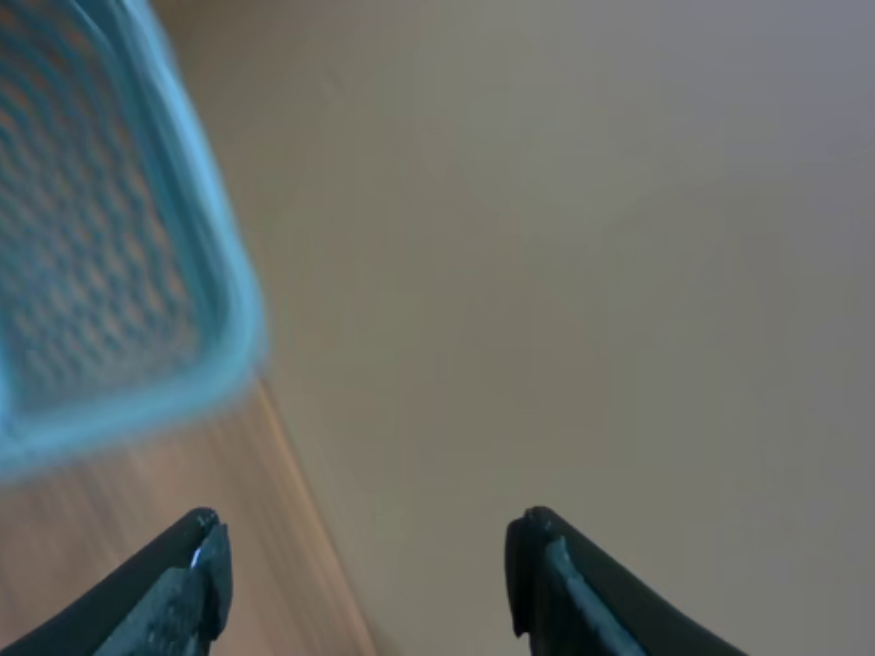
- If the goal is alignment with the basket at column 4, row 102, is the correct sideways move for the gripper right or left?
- left
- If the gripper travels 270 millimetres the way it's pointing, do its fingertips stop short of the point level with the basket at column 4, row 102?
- yep
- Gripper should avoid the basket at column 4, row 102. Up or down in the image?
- down
